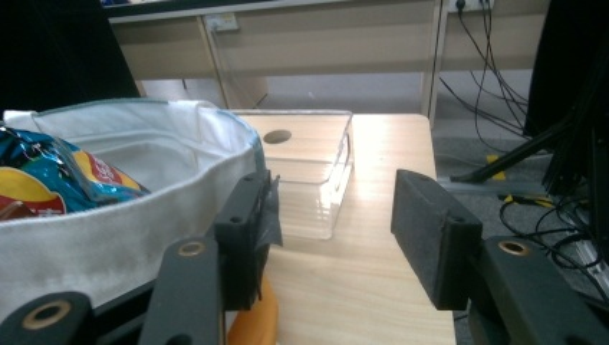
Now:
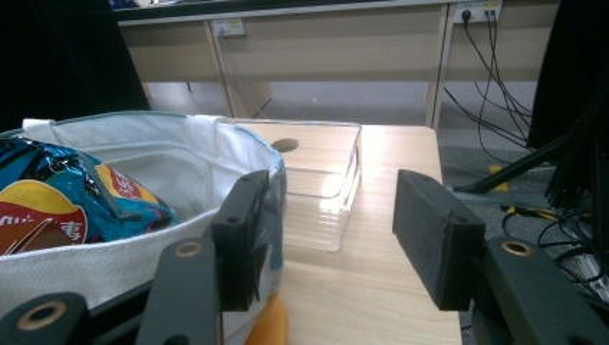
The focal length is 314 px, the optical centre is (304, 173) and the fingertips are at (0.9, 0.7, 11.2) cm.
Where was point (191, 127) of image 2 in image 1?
[174, 113]
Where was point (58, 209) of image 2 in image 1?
[35, 196]
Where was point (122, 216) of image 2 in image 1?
[97, 199]
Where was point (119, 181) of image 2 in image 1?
[99, 168]
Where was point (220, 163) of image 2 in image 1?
[204, 149]
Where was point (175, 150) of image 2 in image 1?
[161, 138]
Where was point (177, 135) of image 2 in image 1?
[161, 123]
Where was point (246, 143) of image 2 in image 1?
[227, 126]
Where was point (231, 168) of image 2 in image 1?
[215, 154]
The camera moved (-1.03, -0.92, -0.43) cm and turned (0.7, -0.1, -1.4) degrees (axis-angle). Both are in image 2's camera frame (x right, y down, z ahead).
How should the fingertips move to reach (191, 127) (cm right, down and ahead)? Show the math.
Match in image 1: (174, 113)
Lens distortion: small
Without the rotation = (174, 113) rotated by (-0.7, 0.1, 1.4) degrees = (176, 114)
Shift in x = 176 − 191 = -15 px
Pixels from centre = 176 − 304 = -128 px
Depth = (focal length × move right − pixels from centre × move ahead) ÷ shift = (314 × (-1.03) − (-128) × (-0.43)) ÷ (-15) = (-323.42 − 55.04) ÷ (-15) = -378.46 ÷ (-15) = 25.2 cm
Right of the camera = (x − centre x) × depth ÷ focal length = (191 − 304) × 25.2 ÷ 314 = -9.1 cm
Down from the camera = (y − centre y) × depth ÷ focal length = (127 − 173) × 25.2 ÷ 314 = -3.7 cm
From the fingertips = (right, down, depth) − fingertips = (-9.1, -3.7, 25.2) − (0.9, 0.7, 11.2) = (-10.0, -4.4, 14.0) cm
Would closing now pinch that exact spot? no
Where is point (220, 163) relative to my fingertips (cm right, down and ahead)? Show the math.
Match in image 1: (204, 149)
Lens distortion: small
Without the rotation = (204, 149) rotated by (-0.7, 0.1, 1.4) degrees = (205, 150)
Shift in x = 205 − 220 = -15 px
Pixels from centre = 205 − 304 = -99 px
Depth = (focal length × move right − pixels from centre × move ahead) ÷ shift = (314 × (-1.03) − (-99) × (-0.43)) ÷ (-15) = (-323.42 − 42.57) ÷ (-15) = -365.99 ÷ (-15) = 24.4 cm
Right of the camera = (x − centre x) × depth ÷ focal length = (220 − 304) × 24.4 ÷ 314 = -6.5 cm
Down from the camera = (y − centre y) × depth ÷ focal length = (163 − 173) × 24.4 ÷ 314 = -0.8 cm
From the fingertips = (right, down, depth) − fingertips = (-6.5, -0.8, 24.4) − (0.9, 0.7, 11.2) = (-7.4, -1.5, 13.2) cm
Would closing now pinch that exact spot? no
